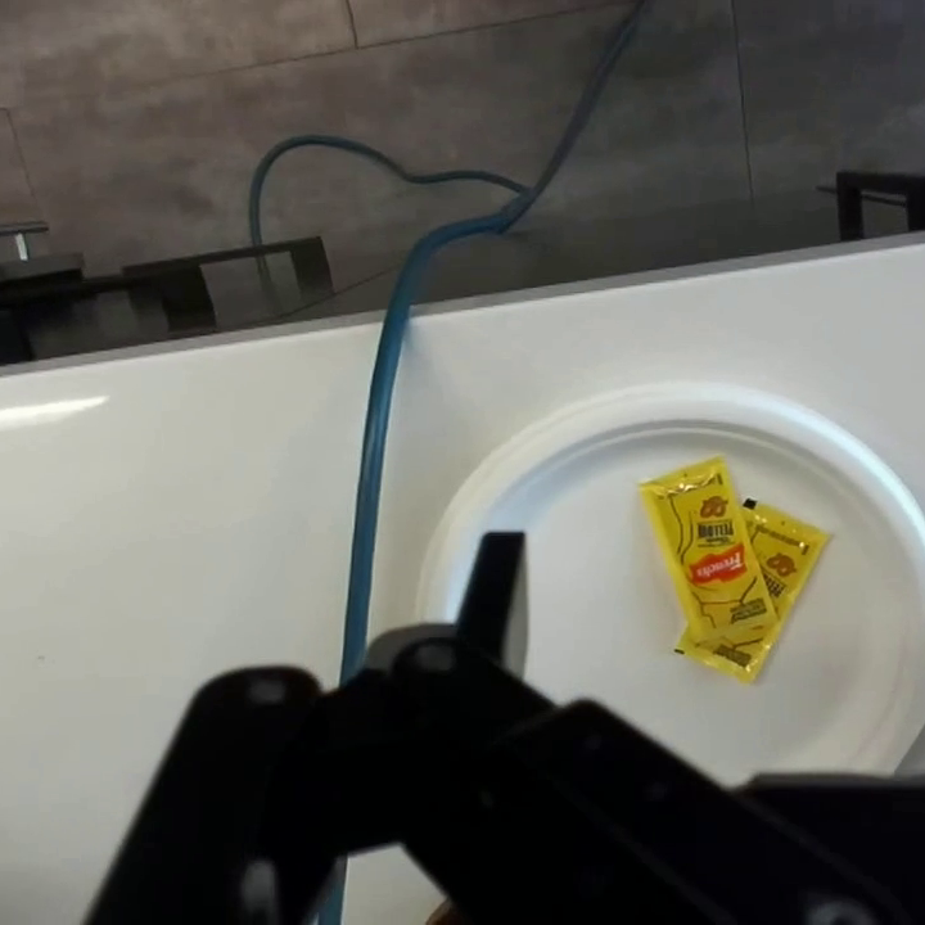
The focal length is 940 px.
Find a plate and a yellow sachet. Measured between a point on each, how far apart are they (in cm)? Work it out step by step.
Plate: at (830, 714), depth ≈ 42.8 cm
Yellow sachet: at (693, 509), depth ≈ 39.8 cm
Gap in the image plane ≈ 11.5 cm
Depth gap = 42.8 - 39.8 = 3.0 cm
Distance = sqrt(gap in the image plane^2 + depth gap^2) = sqrt(11.5^2 + 3.0^2) = 11.9 cm
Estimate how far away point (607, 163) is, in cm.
120.7
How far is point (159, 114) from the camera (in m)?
1.219
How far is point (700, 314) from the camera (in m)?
0.378
